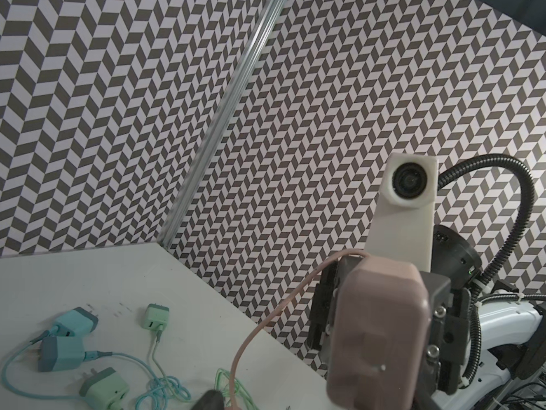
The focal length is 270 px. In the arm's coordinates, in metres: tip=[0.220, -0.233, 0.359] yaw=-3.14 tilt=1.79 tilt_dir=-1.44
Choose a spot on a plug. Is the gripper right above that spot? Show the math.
Plug: pixel (104, 389)
Going straight down, the gripper lands at: (308, 407)
Offset right in the image ≈ -0.154 m
Offset up in the image ≈ 0.261 m
Image right, in the arm's axes = (cos(yaw), sin(yaw)) = (cos(-3.14), sin(-3.14)) = (-1.000, -0.002)
Image up, in the arm's axes = (-sin(yaw), cos(yaw)) = (0.002, -1.000)
Move = offset right × image right + offset up × image up = -0.154 × (-1.000, -0.002) + 0.261 × (0.002, -1.000) = (0.155, -0.261) m
New position = tip + move = (0.220, -0.233) + (0.155, -0.261) = (0.375, -0.494) m
Length of the move = √(0.155² + (-0.261)²) = 0.304 m
Lined up (within 0.02 m)? 0.304 ≥ 0.02, so no
